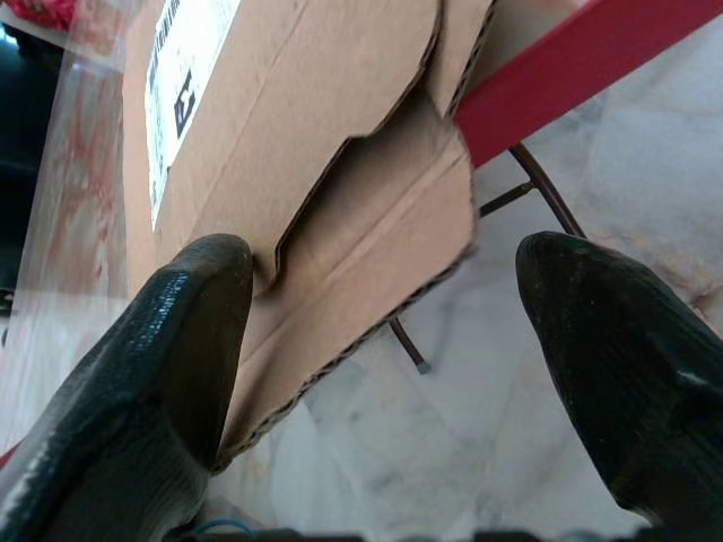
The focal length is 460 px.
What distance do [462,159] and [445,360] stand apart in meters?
0.93

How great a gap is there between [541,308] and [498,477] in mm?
869

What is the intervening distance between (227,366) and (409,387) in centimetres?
97.8

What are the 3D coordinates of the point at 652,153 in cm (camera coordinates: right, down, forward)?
(47.7, -18.0, 74.9)

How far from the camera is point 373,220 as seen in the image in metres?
0.09

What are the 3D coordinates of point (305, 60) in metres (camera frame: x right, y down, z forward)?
(-0.012, -0.044, 0.101)

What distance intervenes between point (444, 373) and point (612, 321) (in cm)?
92.1

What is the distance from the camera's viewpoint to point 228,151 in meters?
0.13

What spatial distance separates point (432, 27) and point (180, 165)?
0.361 feet

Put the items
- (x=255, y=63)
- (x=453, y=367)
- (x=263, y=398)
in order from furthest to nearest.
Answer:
(x=453, y=367), (x=255, y=63), (x=263, y=398)

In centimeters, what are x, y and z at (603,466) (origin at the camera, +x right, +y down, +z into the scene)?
(3.8, 3.2, 7.2)

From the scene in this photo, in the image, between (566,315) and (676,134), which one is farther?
(676,134)

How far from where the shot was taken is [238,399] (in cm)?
9.9

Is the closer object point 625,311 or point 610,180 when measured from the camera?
point 625,311

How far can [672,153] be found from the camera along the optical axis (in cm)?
72.7

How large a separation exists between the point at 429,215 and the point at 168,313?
1.66 inches

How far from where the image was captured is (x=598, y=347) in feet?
0.23

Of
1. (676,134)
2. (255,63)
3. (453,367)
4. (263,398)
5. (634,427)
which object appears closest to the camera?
(634,427)

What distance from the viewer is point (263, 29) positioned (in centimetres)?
12.1

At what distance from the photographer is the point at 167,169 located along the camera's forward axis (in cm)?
16.3

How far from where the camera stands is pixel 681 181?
0.71 meters

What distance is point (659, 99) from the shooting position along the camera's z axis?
0.76 m

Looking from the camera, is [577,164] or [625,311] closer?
[625,311]
